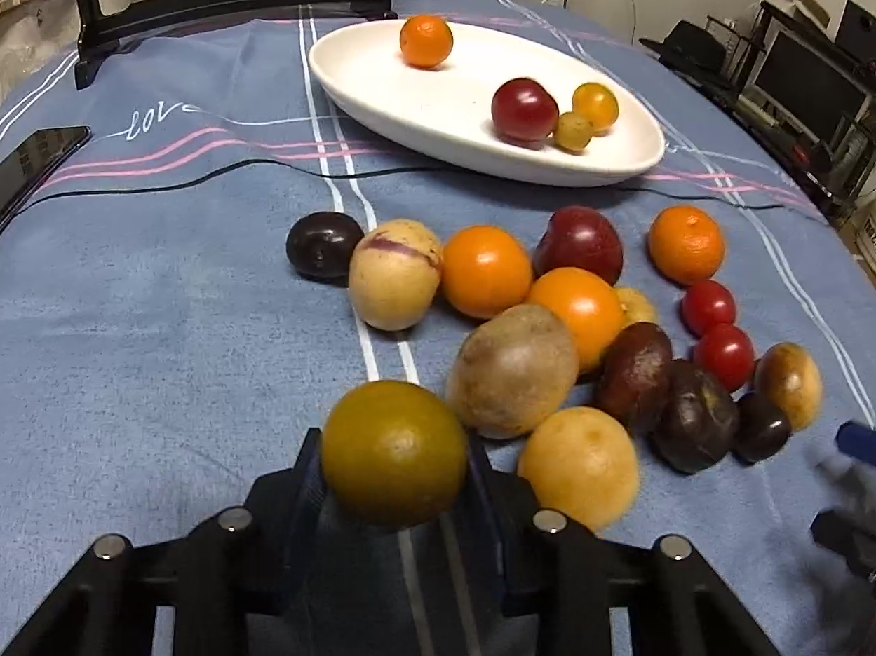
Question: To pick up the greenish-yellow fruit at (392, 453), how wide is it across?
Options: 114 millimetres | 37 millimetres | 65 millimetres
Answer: 37 millimetres

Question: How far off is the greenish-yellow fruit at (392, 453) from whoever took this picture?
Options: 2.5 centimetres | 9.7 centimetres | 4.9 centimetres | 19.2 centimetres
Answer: 9.7 centimetres

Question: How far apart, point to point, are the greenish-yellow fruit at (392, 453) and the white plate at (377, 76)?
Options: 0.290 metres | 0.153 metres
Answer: 0.290 metres

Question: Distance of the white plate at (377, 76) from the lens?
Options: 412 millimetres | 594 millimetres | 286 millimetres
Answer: 286 millimetres

